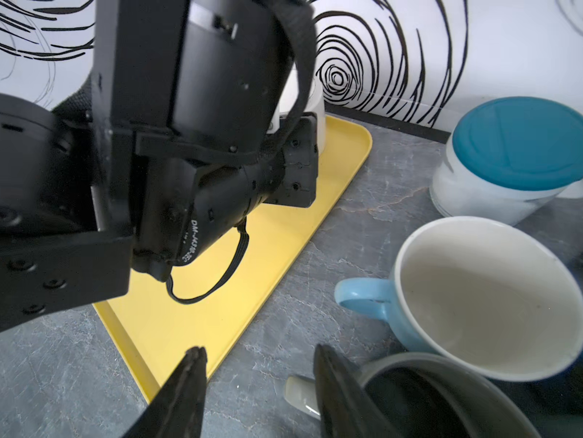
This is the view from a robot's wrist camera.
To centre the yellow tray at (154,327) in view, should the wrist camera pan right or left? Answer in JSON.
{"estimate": "left"}
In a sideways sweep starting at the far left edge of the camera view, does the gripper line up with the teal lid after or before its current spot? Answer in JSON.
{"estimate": "after"}
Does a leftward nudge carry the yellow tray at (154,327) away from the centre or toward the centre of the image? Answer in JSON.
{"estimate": "away from the centre"}
